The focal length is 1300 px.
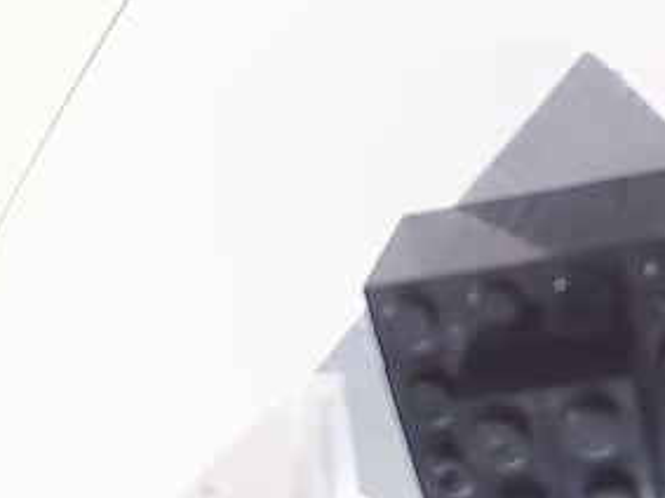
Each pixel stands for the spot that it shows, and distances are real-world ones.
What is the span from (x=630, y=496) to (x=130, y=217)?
6.3 centimetres

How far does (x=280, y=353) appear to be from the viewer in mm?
145

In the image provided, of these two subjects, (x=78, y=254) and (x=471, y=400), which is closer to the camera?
(x=471, y=400)

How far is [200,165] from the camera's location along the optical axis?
139 mm

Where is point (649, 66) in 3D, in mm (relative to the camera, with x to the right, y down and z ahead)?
(31, -18, 124)

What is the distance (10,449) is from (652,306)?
88mm

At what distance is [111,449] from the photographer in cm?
15.6

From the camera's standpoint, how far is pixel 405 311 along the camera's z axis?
4.71 inches

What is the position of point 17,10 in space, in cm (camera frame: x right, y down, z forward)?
(-3.7, -2.6, 13.8)

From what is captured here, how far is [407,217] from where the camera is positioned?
0.135m

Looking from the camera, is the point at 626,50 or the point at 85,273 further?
the point at 85,273

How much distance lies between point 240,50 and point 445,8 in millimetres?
22

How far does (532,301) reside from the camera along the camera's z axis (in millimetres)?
118

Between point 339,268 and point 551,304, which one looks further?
point 339,268

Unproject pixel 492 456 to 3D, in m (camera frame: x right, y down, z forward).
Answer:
(0.015, 0.020, 0.121)

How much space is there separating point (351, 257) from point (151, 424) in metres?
0.035

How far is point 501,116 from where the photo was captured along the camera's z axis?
129 mm

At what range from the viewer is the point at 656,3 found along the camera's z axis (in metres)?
0.121

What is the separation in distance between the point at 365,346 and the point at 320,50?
33mm

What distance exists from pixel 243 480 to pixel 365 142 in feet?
0.157

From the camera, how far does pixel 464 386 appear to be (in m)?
0.120
